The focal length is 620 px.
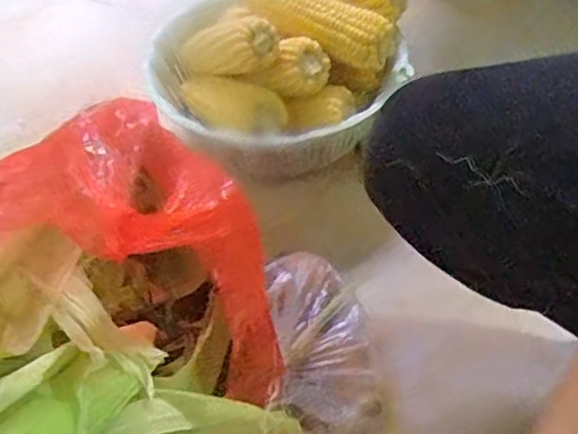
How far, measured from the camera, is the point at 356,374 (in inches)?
19.95

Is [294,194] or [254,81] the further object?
[294,194]

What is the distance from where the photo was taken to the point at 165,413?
36.5 cm

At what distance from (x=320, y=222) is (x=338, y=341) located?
0.822 ft

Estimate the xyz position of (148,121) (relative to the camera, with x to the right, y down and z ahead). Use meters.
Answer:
(-0.088, -0.060, 0.394)

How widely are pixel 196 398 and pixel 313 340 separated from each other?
17.2 cm

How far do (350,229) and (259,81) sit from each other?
0.749 feet

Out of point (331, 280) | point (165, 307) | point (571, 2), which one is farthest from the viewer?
point (571, 2)

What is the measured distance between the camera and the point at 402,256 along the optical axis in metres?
0.657

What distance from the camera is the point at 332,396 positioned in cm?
48.9

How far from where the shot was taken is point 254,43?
0.609 metres

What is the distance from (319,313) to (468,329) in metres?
0.179

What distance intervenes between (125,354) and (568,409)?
0.804ft

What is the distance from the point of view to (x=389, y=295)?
628mm

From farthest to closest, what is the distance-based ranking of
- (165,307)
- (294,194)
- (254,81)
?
(294,194) > (254,81) > (165,307)

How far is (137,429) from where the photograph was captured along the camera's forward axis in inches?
14.26

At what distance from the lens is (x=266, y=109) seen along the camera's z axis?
0.640m

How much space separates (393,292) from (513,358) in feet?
0.435

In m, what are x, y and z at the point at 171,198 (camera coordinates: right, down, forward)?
(-0.065, -0.011, 0.352)

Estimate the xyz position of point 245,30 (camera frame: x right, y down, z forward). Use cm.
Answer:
(-4.3, -18.8, 62.2)

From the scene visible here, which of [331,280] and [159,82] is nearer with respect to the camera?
[331,280]

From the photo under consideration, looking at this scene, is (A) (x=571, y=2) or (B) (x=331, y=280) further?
(A) (x=571, y=2)

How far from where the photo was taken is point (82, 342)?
0.362 m
